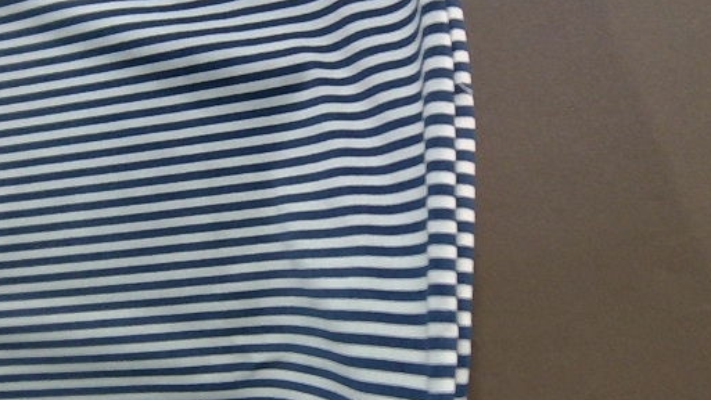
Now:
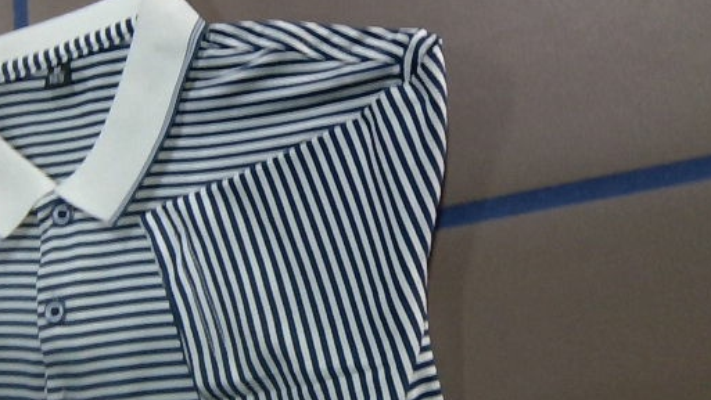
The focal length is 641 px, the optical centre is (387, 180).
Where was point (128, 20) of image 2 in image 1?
out of view
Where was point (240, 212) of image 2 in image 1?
out of view
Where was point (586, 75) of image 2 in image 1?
out of view
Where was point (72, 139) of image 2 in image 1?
out of view
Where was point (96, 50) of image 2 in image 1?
out of view
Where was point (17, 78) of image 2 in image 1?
out of view
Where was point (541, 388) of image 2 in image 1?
out of view
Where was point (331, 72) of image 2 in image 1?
out of view
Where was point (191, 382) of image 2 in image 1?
out of view
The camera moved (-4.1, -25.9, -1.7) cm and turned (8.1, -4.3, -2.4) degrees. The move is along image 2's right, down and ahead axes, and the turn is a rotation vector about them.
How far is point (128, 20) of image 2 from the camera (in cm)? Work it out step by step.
In image 1: out of view, so can't triangulate
Estimated depth: about 34.5 cm
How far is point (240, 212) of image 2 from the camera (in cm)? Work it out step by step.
In image 1: out of view, so can't triangulate
Estimated depth: about 30.8 cm
